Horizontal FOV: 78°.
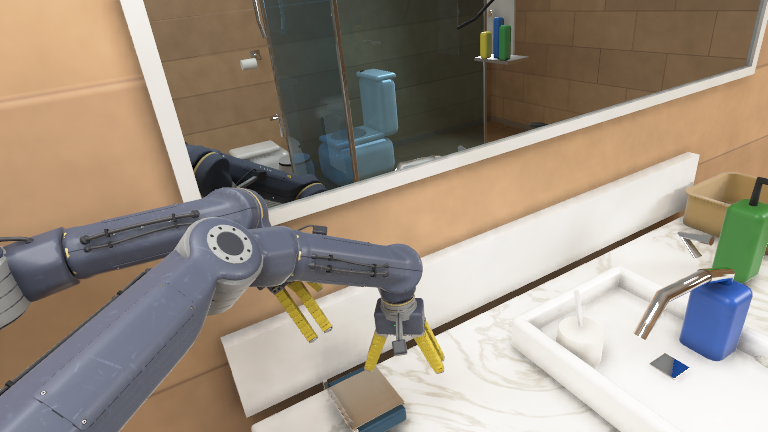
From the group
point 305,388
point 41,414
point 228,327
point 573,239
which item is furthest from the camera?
point 573,239

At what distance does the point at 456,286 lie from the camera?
4.041ft

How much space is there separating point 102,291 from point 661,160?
1.642 metres

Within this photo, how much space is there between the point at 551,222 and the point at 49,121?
117.3 centimetres

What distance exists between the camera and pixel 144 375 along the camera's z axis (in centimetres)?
44.2

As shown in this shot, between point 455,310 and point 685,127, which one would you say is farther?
point 685,127

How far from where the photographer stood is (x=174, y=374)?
0.961m

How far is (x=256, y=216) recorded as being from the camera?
73.6cm

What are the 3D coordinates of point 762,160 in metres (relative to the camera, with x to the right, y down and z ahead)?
(1.570, -0.230, 1.954)

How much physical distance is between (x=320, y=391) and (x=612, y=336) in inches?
28.12

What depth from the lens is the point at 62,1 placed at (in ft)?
2.201

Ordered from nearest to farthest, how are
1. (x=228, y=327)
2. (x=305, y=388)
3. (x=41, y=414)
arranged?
(x=41, y=414) < (x=228, y=327) < (x=305, y=388)

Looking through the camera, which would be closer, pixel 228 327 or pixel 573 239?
pixel 228 327

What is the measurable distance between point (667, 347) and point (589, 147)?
585 mm

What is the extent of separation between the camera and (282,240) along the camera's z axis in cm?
66.0

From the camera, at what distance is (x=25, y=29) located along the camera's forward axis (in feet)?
2.171

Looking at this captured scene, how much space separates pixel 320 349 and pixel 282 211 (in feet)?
1.150

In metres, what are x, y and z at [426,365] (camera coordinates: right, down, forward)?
(0.102, 0.358, 1.130)

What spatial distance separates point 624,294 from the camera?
48.57 inches

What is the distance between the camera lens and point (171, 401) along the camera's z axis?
3.214 ft

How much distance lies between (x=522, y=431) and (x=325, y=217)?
59.2 cm

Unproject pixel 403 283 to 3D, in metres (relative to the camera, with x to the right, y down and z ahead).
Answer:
(0.034, 0.118, 0.825)

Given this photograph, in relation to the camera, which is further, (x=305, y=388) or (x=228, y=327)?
(x=305, y=388)
